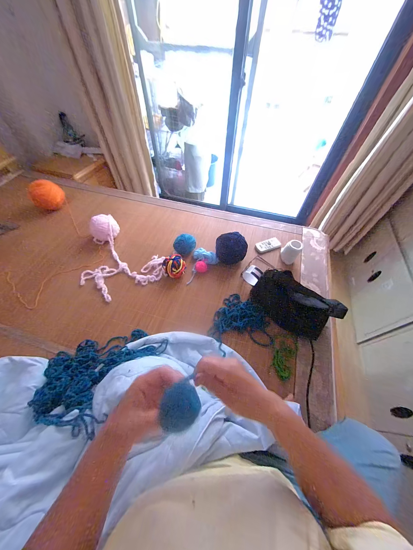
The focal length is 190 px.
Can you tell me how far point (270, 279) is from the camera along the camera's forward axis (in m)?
0.69

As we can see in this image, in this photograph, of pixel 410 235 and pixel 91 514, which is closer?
pixel 91 514

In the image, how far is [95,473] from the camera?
262 mm

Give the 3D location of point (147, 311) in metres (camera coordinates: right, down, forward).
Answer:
(-0.229, 0.141, 0.731)

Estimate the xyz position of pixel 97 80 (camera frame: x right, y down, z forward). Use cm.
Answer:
(-62.8, -111.9, 107.5)

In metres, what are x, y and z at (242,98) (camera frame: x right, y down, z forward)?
(0.220, -1.094, 1.156)

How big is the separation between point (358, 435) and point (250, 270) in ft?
2.03

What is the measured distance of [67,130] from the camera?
130.5 centimetres

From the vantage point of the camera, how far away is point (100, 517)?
24.6 cm

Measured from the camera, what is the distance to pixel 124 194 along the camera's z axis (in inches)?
45.16

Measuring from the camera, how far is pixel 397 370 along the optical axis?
34.34 inches

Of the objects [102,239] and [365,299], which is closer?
[102,239]

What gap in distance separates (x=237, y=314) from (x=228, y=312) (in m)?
0.03

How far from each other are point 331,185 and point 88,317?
5.130 ft

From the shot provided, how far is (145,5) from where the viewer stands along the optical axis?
1165mm

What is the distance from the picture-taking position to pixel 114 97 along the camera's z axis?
1086 mm

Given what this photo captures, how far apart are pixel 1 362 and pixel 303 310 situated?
1.00 meters

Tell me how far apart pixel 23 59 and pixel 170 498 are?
1.93 meters

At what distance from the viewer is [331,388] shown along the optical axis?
0.59 m

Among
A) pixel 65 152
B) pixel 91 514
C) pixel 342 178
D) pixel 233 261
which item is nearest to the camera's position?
pixel 91 514

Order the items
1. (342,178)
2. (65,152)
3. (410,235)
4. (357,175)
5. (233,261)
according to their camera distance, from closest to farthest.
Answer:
(233,261) < (410,235) < (357,175) < (342,178) < (65,152)

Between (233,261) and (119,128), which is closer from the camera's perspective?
(233,261)

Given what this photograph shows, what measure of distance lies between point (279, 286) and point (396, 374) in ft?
2.57
